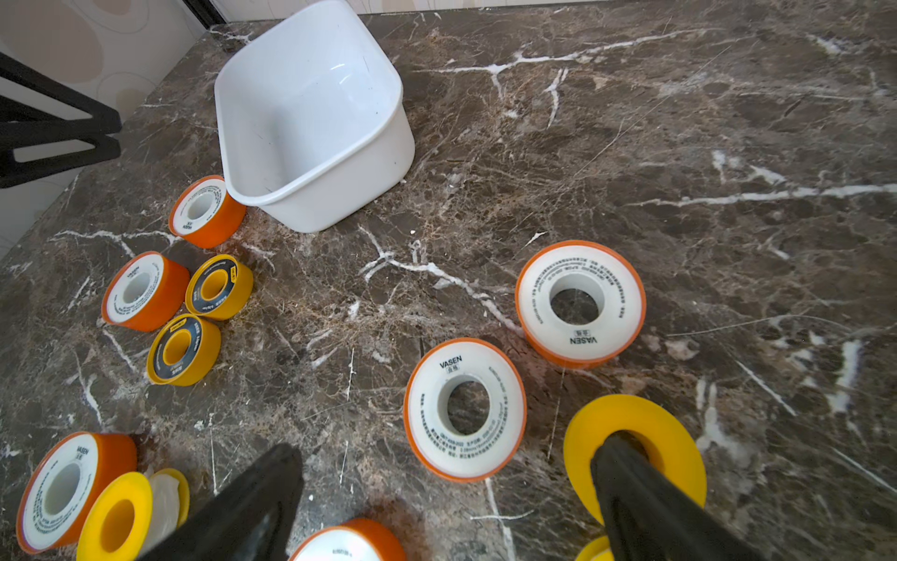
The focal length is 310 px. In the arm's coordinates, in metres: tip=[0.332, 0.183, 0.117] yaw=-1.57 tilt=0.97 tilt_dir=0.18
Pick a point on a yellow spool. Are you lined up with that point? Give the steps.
Yellow spool: pixel (669, 438)
Where the gripper would land if lowered vertically: (487, 457)
Offset right in the image ≈ 0.087 m
Offset up in the image ≈ 0.009 m
Image right, in the arm's axes = (cos(yaw), sin(yaw)) = (cos(-1.57), sin(-1.57)) = (0.001, -1.000)
Image up, in the arm's axes = (-sin(yaw), cos(yaw)) = (1.000, 0.001)
Move = offset right × image right + offset up × image up = 0.087 × (0.001, -1.000) + 0.009 × (1.000, 0.001) = (0.009, -0.087) m
Goal = tip + move = (0.332, 0.183) + (0.009, -0.087) = (0.341, 0.096) m
Distance to move = √(0.009² + (-0.087)²) = 0.087 m
Lined up (within 0.02 m)? 0.087 ≥ 0.02, so no
